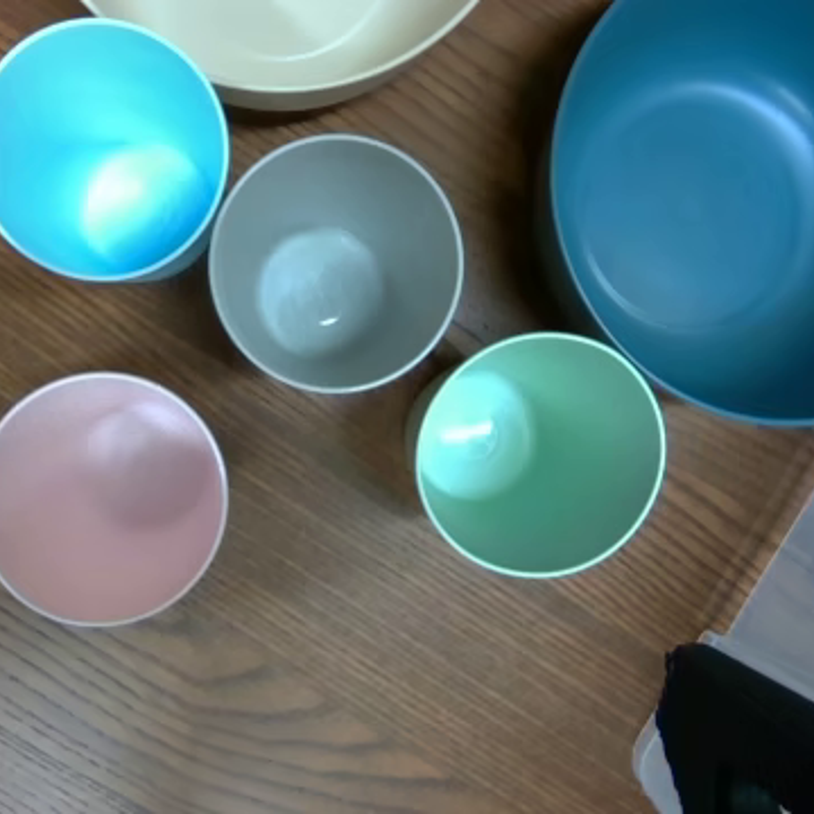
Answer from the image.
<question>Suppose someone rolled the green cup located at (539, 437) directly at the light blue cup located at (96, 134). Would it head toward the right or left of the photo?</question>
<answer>Left</answer>
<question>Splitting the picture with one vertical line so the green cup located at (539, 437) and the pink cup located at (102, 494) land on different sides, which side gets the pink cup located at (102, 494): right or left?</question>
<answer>Left</answer>
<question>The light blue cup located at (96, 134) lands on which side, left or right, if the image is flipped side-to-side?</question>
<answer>Right</answer>
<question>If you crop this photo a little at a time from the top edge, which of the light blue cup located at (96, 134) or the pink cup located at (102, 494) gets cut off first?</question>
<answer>The light blue cup</answer>
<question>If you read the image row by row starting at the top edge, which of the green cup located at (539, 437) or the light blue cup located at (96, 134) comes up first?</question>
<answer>The light blue cup</answer>
